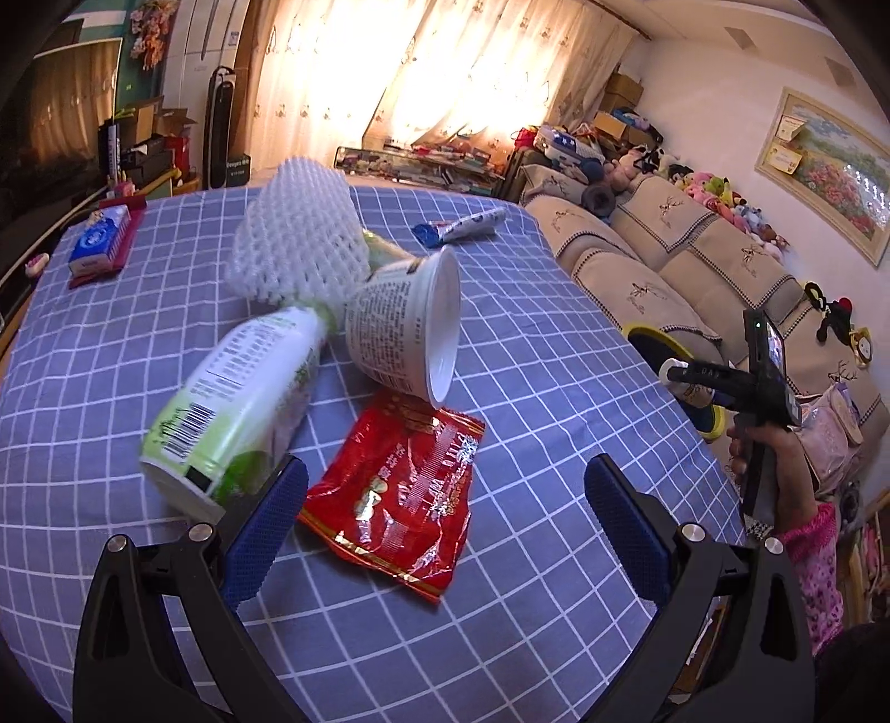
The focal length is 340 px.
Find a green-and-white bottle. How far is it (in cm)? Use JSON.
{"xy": [234, 401], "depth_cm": 11.6}
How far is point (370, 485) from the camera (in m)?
0.157
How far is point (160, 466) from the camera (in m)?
0.087
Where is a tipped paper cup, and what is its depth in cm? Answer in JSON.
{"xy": [406, 328], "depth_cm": 17.0}
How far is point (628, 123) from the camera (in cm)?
182.6
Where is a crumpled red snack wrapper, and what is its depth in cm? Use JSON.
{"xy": [401, 490], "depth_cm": 16.0}
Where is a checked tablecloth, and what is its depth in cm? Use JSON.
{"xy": [557, 390], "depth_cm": 25.9}
